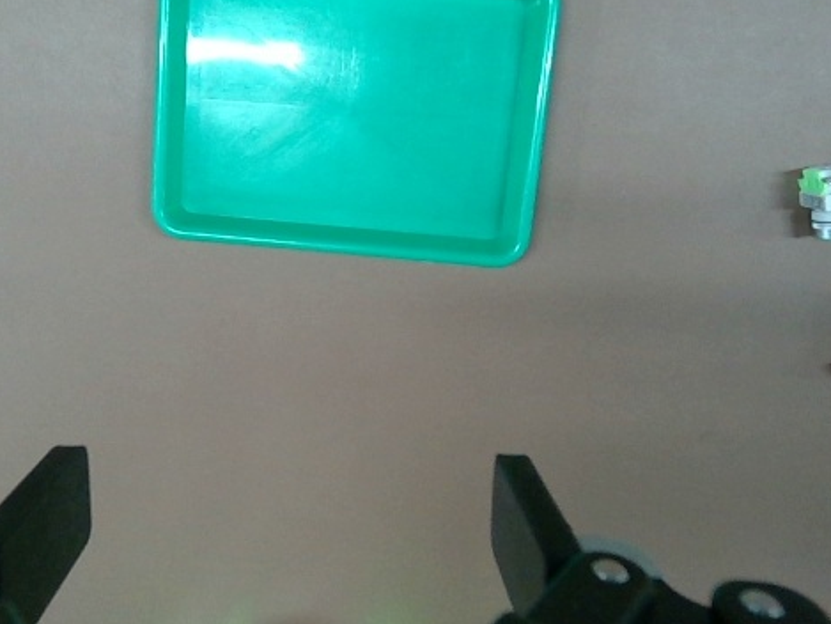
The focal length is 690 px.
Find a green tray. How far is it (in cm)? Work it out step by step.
Pixel: (355, 103)
Edge pixels: (156, 94), (546, 120)
Apparent span = √((546 − 156)² + (120 − 94)²) = 391 px
Actual span ≈ 34.0 cm
Distance from the camera = focal length × actual span ÷ apparent span = 690 × 34.0 ÷ 391 = 60.0 cm
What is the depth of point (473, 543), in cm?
68.3
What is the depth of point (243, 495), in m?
0.686
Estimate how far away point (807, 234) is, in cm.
61.4
